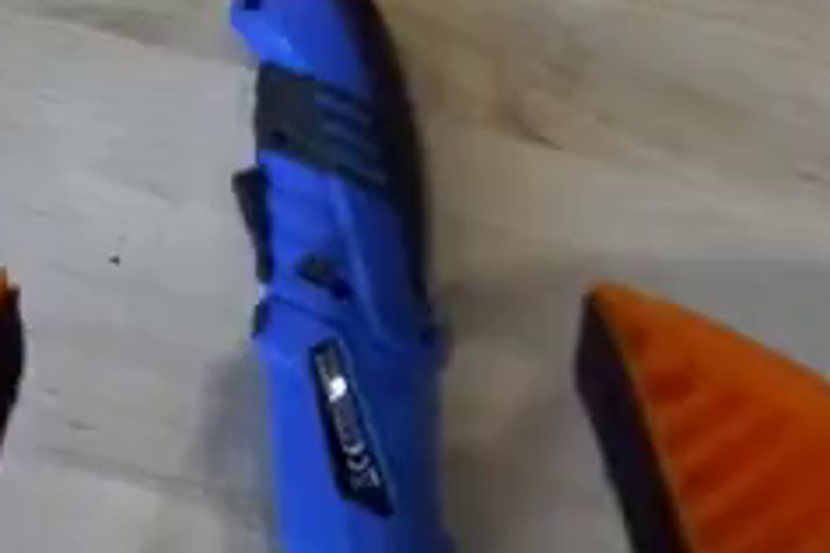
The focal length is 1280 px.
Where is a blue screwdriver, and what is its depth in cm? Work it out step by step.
Position in the image: (348, 341)
Endpoints: (267, 374), (441, 354)
Apparent size = √((441 - 267)² + (374 - 354)²) = 175 px
Real size ≈ 5.0 cm
Distance = focal length · real size / apparent size = 1280 · 5.0 / 175 = 36.6 cm
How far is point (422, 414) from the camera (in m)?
0.366
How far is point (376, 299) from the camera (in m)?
0.362
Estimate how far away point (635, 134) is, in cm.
39.7
